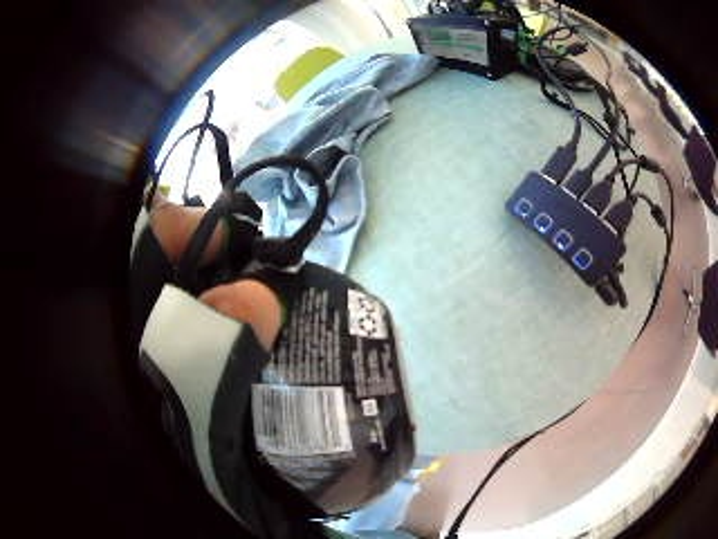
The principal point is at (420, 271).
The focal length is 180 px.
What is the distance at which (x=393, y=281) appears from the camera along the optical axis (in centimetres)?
17.0

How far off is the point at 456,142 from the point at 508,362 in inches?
8.41

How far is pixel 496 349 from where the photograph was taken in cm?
14.4

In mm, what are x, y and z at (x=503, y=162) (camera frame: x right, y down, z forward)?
(74, -98, 136)

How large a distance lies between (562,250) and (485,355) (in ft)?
0.354

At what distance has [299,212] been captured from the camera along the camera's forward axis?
189mm

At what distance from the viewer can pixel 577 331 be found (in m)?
0.120

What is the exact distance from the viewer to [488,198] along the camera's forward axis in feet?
0.469

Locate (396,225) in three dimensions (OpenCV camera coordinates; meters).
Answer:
(-0.024, -0.044, 0.170)

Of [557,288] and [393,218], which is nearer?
[557,288]

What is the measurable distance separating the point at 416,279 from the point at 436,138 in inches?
5.77

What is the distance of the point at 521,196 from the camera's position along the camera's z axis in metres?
0.117

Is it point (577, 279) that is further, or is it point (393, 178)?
point (393, 178)

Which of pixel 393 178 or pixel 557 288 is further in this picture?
pixel 393 178

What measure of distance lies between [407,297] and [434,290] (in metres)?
0.026

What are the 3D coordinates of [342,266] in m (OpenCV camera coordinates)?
(-0.083, -0.006, 0.183)

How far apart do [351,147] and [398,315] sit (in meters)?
0.193

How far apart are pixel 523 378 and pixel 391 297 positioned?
0.150 m

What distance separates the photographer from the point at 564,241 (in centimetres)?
10.2

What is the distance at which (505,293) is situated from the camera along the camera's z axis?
0.141 m

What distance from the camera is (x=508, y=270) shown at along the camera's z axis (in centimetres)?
14.0
